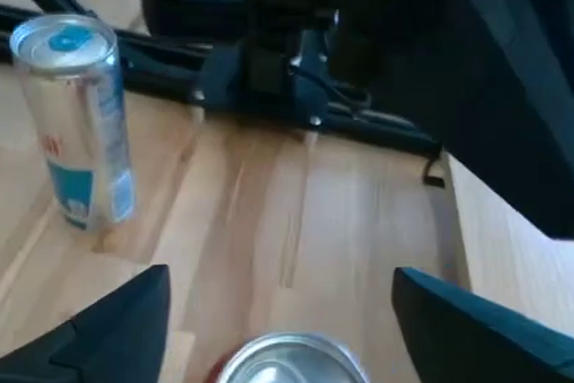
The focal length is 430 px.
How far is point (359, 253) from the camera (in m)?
0.324
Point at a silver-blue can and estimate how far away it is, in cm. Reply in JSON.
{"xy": [65, 49], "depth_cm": 21.5}
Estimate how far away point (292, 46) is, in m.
0.360
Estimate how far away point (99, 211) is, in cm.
28.8
